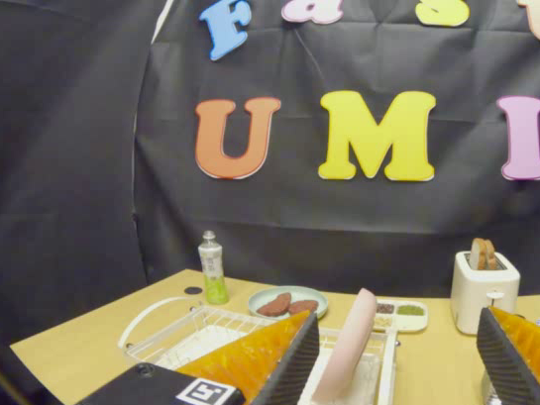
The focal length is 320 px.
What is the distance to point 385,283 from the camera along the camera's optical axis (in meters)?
0.88

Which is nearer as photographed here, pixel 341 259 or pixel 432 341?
pixel 432 341

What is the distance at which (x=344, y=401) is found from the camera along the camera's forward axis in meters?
0.37

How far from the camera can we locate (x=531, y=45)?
2.134 feet

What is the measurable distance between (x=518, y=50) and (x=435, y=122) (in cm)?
42.8

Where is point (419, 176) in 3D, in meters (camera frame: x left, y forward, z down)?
(-0.421, 0.834, -0.085)

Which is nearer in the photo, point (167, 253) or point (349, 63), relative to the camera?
point (349, 63)

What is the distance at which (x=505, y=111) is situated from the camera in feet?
2.35

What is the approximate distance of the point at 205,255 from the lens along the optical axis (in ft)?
2.49

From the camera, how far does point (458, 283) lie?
0.60 m

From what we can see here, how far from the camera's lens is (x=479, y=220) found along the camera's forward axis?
76.8 centimetres

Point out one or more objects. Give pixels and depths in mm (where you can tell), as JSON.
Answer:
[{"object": "plate", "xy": [350, 346]}, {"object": "toaster", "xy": [484, 289], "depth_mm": 489}, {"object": "bottle", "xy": [212, 268], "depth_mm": 765}, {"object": "white wire basket", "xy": [178, 331]}]

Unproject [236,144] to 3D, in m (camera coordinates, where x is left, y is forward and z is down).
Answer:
(0.118, 1.030, -0.211)

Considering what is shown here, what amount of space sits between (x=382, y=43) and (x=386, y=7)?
0.18 meters

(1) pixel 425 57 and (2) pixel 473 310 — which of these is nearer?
(2) pixel 473 310

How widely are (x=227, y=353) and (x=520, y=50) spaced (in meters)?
1.14

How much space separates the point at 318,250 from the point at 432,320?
1.367 feet

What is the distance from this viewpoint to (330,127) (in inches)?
36.33
